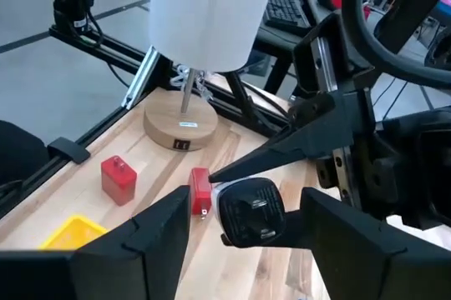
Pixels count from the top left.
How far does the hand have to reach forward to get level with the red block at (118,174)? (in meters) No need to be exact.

I'd say 0.23 m.

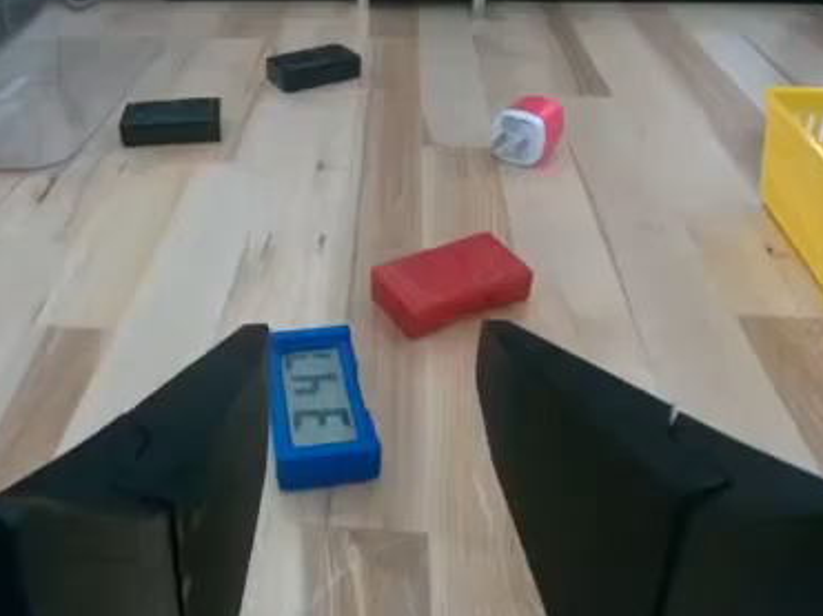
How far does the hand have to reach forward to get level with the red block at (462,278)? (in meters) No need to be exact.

I'd say 0.18 m.

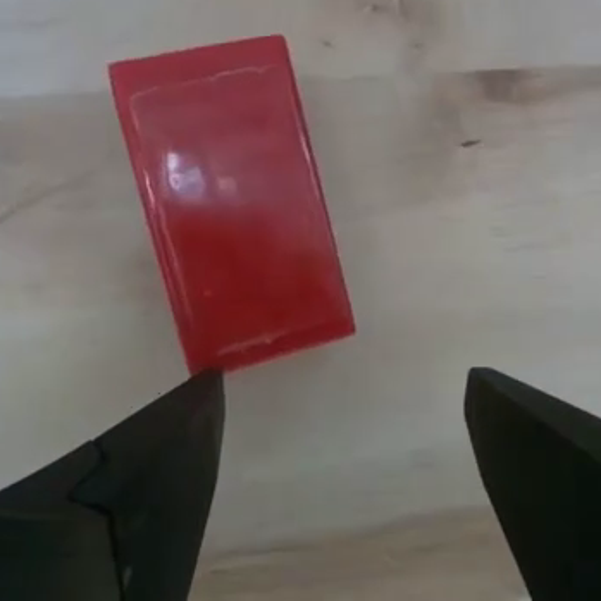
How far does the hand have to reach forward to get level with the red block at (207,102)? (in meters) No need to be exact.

I'd say 0.02 m.

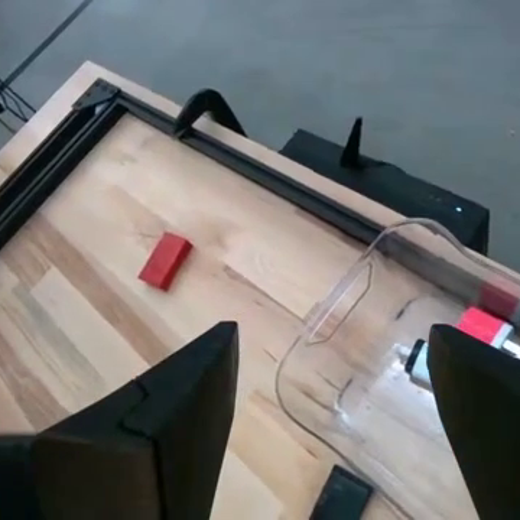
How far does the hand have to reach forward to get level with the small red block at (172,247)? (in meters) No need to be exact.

I'd say 0.41 m.

